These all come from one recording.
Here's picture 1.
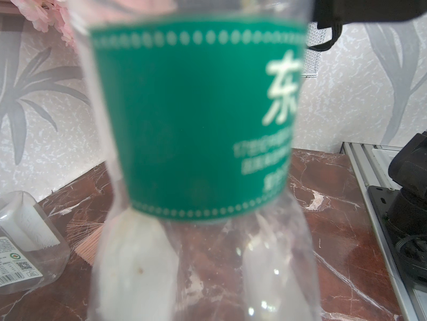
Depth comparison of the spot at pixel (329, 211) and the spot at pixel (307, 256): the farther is the spot at pixel (329, 211).
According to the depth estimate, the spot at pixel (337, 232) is 0.33 m from the camera.
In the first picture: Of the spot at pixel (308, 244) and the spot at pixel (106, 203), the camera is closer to the spot at pixel (308, 244).
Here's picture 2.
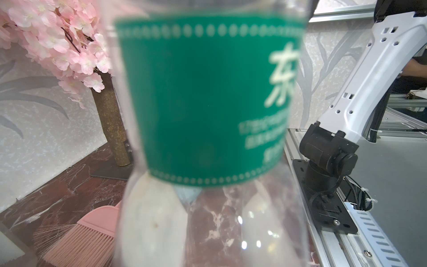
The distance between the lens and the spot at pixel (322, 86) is 0.56 m.
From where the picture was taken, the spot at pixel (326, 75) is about 0.54 m away.
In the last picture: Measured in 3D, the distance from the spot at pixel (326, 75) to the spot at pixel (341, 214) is 0.45 m.
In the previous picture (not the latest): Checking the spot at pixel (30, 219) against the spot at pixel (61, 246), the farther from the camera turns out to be the spot at pixel (61, 246).
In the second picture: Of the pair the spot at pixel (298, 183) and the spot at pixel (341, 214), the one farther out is the spot at pixel (298, 183).
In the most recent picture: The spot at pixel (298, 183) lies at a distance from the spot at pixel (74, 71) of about 0.58 m.
